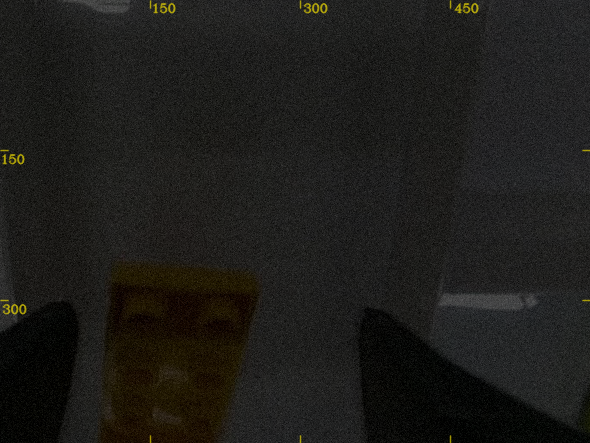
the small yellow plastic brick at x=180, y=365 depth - 6.0 in
